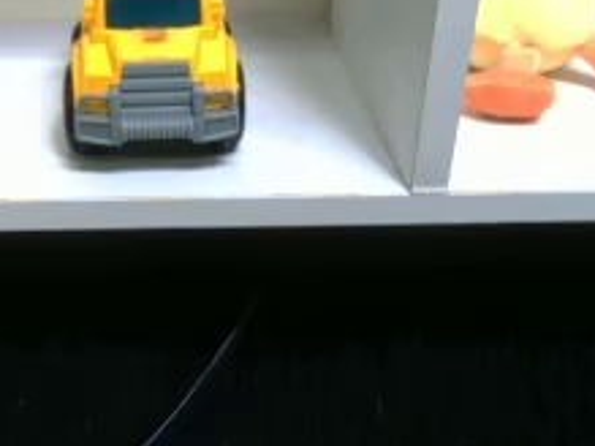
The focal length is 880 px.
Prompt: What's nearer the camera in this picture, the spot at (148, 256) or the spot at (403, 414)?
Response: the spot at (403, 414)

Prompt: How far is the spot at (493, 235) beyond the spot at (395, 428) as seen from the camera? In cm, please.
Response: 12.9 cm

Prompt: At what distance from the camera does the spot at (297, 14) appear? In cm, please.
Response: 46.3 cm

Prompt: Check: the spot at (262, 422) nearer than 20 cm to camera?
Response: nope

